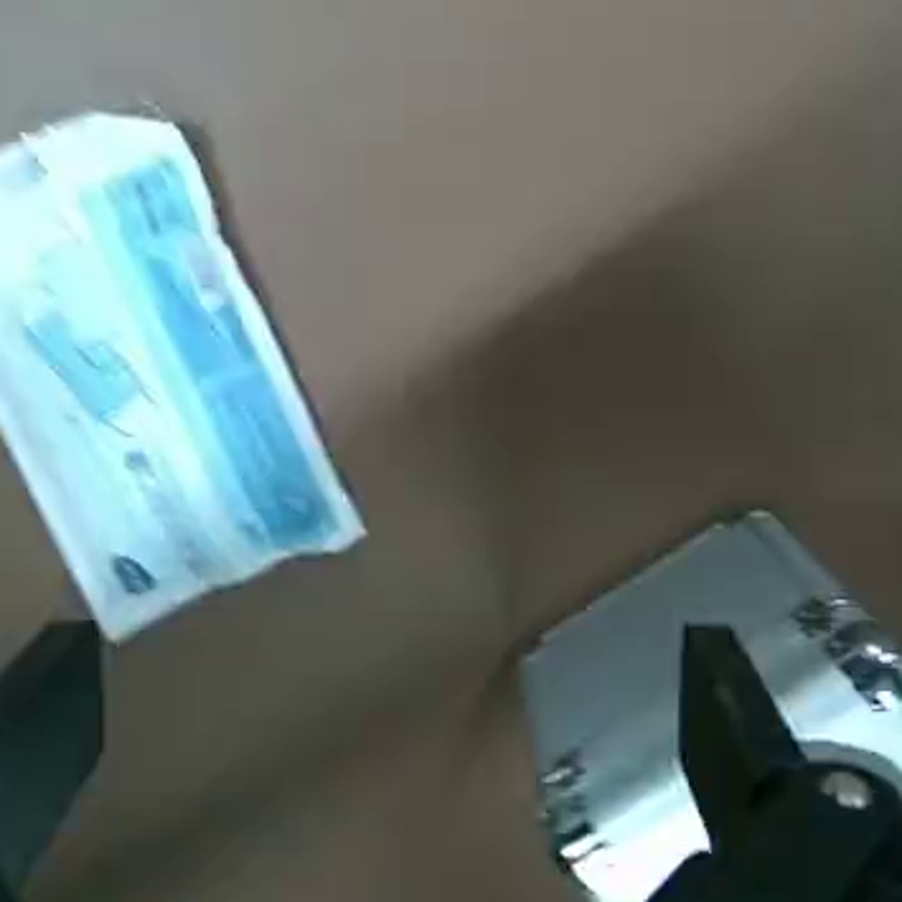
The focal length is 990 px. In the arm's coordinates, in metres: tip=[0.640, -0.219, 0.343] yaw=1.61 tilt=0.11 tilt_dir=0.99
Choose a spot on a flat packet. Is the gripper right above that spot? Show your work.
Flat packet: at (133, 362)
Where the gripper would land: (384, 293)
Offset right in the picture ≈ -0.122 m
Offset up in the picture ≈ -0.028 m
Picture right, in the arm's axes = (cos(yaw), sin(yaw)) = (cos(1.61), sin(1.61)) = (-0.039, 0.999)
Picture up, in the arm's axes = (-sin(yaw), cos(yaw)) = (-0.999, -0.039)
Move = offset right × picture right + offset up × picture up = -0.122 × (-0.039, 0.999) + (-0.028) × (-0.999, -0.039) = (0.033, -0.121) m
Target = tip + move = (0.640, -0.219) + (0.033, -0.121) = (0.673, -0.340) m
Distance to move = √(0.033² + (-0.121)²) = 0.125 m
Lined up (within 0.02 m)? 0.125 ≥ 0.02, so no
